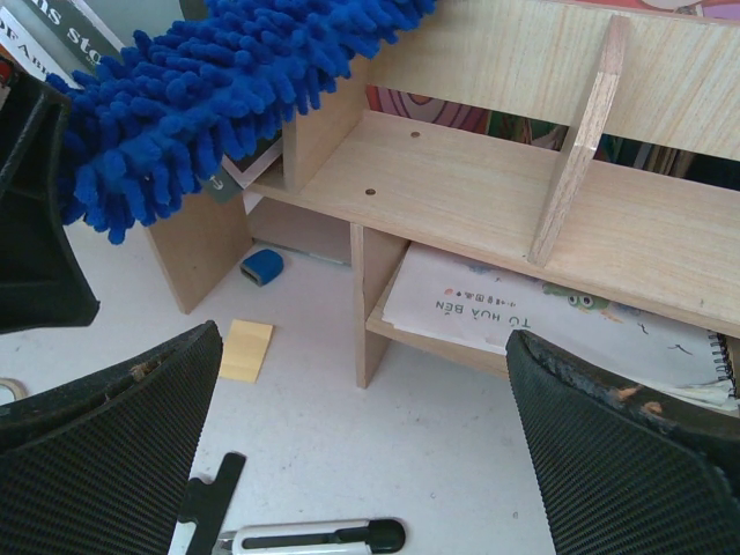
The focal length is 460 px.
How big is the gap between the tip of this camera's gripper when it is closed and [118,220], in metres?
0.125

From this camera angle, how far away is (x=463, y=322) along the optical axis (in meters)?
0.406

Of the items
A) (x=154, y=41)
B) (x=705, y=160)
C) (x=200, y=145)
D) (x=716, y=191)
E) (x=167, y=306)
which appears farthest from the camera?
(x=167, y=306)

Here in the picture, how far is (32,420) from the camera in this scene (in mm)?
69

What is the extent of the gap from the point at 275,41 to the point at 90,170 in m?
0.107

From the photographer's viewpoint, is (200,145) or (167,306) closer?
(200,145)

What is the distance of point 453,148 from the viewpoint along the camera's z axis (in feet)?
1.288

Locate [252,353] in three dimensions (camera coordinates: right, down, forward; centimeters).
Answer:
(-13.7, 8.4, 54.2)

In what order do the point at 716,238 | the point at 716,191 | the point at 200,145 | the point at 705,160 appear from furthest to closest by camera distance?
the point at 705,160 > the point at 716,191 > the point at 716,238 > the point at 200,145

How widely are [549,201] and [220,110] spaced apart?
0.190m

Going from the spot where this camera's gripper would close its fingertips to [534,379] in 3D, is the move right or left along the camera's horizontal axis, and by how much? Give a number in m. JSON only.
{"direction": "right", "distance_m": 0.048}

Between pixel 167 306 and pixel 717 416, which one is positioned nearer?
pixel 717 416

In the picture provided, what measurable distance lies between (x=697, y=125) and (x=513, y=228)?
15.0 cm

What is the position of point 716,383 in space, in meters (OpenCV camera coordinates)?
(0.268, 0.078, 0.350)

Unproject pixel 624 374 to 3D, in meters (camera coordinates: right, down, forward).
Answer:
(0.206, 0.074, 0.365)

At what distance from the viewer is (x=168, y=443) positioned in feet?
0.361

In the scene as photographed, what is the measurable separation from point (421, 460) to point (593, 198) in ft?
0.961

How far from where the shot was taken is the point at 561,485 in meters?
0.109

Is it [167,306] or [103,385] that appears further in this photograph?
[167,306]

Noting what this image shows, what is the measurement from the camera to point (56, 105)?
156 millimetres

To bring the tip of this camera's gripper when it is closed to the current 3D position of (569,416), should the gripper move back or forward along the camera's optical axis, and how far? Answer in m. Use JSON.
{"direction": "back", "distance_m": 0.045}

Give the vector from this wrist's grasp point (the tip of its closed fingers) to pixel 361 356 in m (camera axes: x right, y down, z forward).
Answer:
(-0.006, 0.058, 0.317)

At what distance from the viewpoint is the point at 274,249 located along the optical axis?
2.182 feet

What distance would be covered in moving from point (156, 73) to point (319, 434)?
37.4cm

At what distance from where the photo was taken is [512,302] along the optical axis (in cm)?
41.8

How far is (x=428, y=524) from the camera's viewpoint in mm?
419

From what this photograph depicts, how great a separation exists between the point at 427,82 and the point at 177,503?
0.364 m
